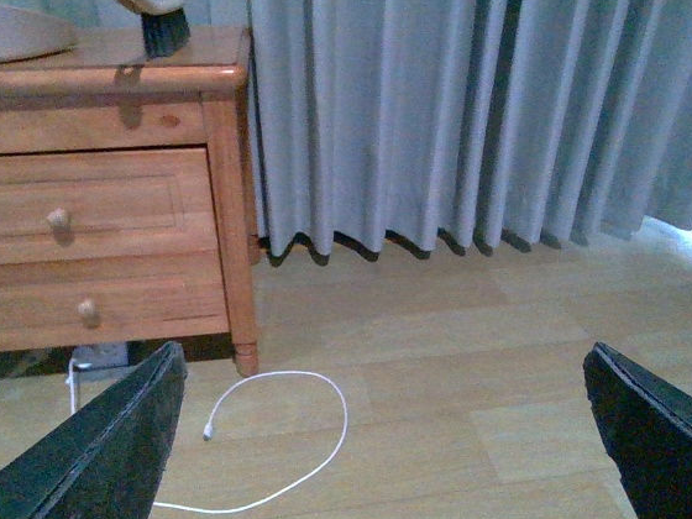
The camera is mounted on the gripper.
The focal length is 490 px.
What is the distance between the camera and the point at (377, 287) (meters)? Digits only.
1.110
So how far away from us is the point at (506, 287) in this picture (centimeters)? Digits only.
110.9
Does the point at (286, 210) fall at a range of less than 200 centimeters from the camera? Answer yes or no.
Yes
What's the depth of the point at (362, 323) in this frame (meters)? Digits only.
1.012
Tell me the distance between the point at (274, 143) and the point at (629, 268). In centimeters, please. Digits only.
87.4
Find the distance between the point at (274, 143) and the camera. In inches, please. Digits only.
36.9
